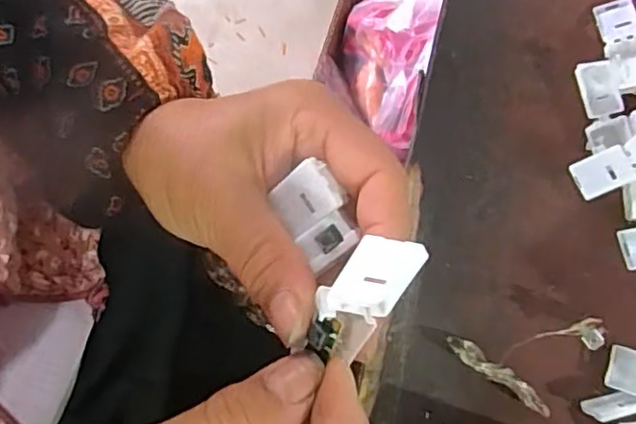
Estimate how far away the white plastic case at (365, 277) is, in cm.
17.2
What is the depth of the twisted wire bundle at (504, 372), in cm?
28.2
